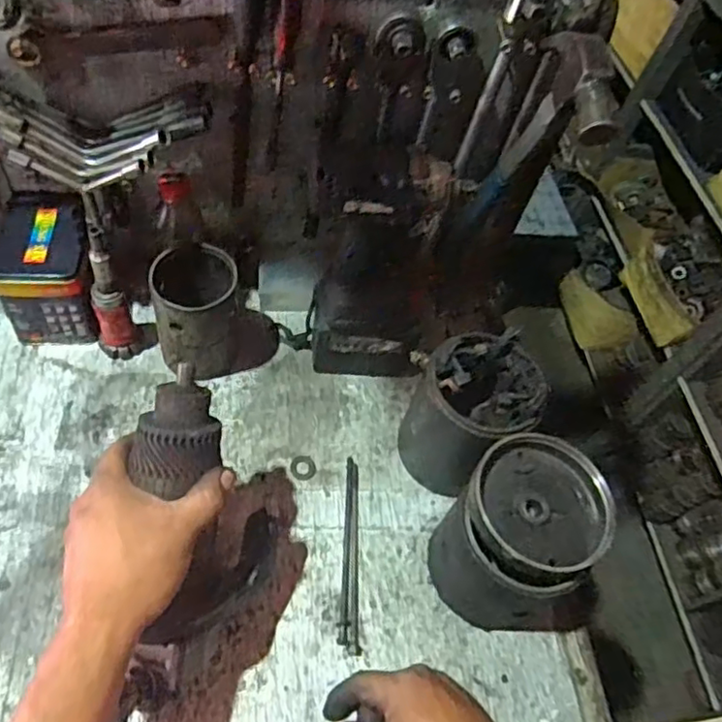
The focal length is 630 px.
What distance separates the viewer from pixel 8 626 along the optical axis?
0.551m

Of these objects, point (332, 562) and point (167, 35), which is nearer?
point (167, 35)

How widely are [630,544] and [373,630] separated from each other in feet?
4.238

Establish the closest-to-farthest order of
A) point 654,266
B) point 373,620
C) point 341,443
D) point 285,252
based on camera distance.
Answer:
point 373,620 → point 341,443 → point 285,252 → point 654,266

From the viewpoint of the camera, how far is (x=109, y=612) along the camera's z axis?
15.47 inches

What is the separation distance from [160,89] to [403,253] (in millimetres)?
293

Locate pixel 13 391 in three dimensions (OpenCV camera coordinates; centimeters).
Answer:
(-38.7, 3.3, 67.1)

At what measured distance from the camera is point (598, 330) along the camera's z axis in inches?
73.05

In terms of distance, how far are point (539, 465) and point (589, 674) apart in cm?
21.0

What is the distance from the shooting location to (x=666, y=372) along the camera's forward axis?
1.520 metres

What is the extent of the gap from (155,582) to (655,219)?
1.586 metres

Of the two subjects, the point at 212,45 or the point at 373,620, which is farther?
the point at 373,620

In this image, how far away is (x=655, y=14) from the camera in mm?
1498

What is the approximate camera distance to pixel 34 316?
0.672m

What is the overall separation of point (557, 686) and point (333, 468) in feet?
0.925

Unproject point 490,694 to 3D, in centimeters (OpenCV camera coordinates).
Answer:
(11.3, 29.5, 59.6)

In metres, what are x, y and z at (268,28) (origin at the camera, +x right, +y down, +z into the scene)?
(-0.081, -0.291, 0.524)

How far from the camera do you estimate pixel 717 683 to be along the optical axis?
4.850 ft

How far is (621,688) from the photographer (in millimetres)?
1621

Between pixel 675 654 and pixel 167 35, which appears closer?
pixel 167 35

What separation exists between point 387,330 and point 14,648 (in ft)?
1.519

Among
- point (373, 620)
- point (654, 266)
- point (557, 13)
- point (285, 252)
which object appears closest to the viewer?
point (557, 13)

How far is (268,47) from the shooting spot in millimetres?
535
